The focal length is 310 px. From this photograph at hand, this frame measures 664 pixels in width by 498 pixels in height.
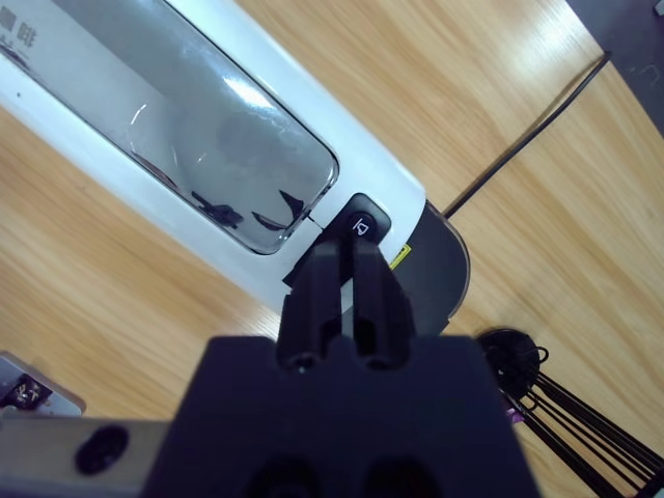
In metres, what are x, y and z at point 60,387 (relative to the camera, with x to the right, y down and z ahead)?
(-0.310, 0.137, 0.333)

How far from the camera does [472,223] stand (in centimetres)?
36.1

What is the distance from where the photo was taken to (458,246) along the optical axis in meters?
0.184

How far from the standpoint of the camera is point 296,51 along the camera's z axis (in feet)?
0.998

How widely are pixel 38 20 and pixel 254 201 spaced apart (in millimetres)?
96

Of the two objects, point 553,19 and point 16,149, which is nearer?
point 16,149

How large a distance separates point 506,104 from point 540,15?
0.331ft

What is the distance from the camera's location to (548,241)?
377mm

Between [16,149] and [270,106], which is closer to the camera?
[270,106]

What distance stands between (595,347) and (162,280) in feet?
1.814

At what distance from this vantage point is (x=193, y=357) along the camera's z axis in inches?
13.68

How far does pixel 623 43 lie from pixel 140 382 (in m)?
1.743

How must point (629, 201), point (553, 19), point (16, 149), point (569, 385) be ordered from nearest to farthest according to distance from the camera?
point (16, 149) → point (553, 19) → point (629, 201) → point (569, 385)

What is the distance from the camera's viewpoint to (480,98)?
335mm

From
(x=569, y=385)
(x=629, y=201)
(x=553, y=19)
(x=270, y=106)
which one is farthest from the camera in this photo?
(x=569, y=385)

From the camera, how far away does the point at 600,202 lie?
0.376 metres

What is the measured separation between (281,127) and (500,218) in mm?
327

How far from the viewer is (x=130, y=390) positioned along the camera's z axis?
345 millimetres

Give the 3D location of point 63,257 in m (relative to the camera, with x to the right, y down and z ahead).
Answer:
(-0.283, -0.006, 0.310)

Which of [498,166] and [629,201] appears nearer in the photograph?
[498,166]

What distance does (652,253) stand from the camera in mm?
399

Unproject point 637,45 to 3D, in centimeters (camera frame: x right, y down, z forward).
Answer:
(111.1, -81.9, 108.4)

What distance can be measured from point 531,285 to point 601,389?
0.678 feet
